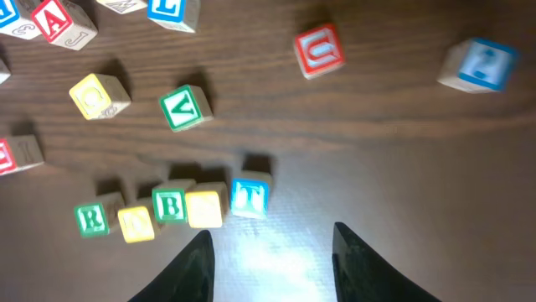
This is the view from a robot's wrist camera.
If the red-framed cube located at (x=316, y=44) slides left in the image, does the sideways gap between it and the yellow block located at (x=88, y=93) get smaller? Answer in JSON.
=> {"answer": "yes"}
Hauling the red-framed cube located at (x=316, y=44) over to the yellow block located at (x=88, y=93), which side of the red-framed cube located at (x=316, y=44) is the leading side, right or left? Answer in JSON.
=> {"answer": "left"}
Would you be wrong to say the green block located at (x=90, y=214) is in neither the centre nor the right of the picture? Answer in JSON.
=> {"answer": "no"}
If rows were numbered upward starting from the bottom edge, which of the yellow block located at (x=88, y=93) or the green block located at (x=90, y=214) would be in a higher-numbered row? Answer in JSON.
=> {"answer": "the yellow block"}
